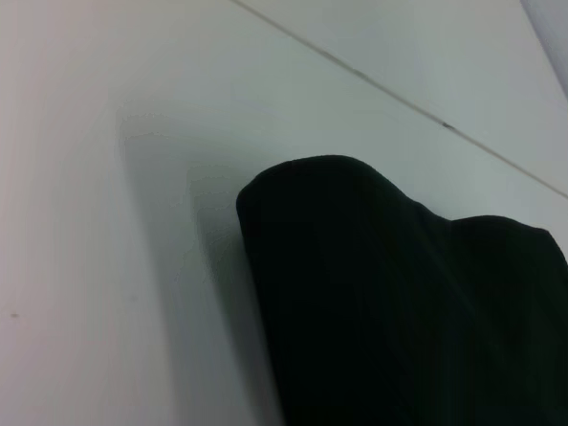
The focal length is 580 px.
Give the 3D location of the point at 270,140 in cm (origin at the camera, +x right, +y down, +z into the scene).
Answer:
(-0.6, -3.4, 27.0)

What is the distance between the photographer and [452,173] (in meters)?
0.412

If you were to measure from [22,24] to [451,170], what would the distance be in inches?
11.86

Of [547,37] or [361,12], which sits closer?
[361,12]

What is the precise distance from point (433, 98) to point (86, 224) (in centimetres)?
33.8

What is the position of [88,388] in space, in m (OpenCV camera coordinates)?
(-0.052, 0.046, 0.156)

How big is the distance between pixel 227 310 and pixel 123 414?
5.3cm

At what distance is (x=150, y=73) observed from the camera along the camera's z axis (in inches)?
9.14

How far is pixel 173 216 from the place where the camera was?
206 millimetres

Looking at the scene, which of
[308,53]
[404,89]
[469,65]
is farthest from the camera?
[469,65]

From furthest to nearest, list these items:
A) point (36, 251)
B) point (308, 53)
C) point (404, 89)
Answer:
point (404, 89)
point (308, 53)
point (36, 251)

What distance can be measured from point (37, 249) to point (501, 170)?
1.366ft

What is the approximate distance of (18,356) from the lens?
14.7 centimetres

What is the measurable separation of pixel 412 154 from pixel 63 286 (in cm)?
26.6

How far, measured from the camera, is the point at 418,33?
49.3cm

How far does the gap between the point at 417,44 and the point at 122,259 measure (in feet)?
1.216

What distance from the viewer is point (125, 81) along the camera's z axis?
0.722ft

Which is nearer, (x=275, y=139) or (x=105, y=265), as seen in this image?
(x=105, y=265)

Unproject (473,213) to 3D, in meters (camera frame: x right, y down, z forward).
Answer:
(0.132, 0.000, 0.407)

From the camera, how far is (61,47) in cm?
20.5

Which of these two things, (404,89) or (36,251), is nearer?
(36,251)

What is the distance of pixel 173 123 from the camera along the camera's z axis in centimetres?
22.9

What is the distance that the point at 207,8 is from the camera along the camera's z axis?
282 mm
